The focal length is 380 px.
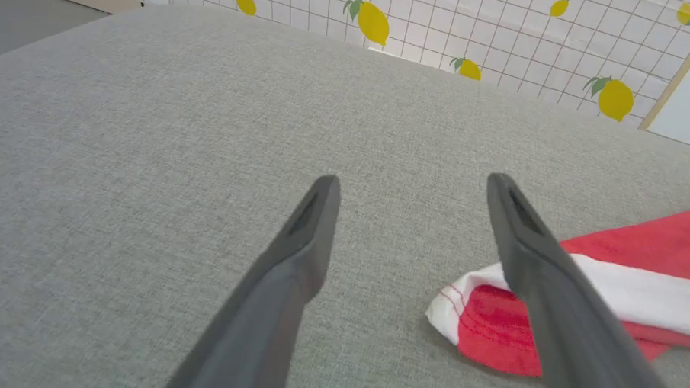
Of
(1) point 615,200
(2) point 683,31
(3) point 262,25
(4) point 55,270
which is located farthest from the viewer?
(2) point 683,31

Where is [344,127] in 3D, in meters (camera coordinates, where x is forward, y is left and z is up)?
(0.266, 0.001, 0.047)

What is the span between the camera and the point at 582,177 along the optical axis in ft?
0.834

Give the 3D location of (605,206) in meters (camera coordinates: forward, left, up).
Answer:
(0.234, -0.175, -0.010)

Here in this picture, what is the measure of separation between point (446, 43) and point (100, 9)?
0.916 meters

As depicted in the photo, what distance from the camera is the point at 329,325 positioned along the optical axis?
16.6 centimetres

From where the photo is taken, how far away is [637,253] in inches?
7.78

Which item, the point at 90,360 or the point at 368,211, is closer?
the point at 90,360

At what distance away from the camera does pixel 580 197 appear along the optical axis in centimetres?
23.8

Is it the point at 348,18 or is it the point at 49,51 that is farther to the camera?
the point at 348,18

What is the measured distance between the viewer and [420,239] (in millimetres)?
201

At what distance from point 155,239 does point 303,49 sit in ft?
0.761

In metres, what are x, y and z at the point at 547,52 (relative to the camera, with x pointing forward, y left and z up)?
(0.700, -0.411, 0.288)

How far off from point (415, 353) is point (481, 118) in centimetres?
20.7

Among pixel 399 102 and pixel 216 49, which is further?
pixel 216 49

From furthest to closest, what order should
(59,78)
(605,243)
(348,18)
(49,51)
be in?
(348,18) → (49,51) → (59,78) → (605,243)

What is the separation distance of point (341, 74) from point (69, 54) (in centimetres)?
20.9

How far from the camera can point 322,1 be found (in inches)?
32.02

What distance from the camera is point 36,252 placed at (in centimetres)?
17.9

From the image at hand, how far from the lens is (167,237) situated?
191 mm

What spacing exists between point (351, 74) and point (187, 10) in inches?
8.18

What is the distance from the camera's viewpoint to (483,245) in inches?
7.91

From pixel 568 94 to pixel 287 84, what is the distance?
0.688m
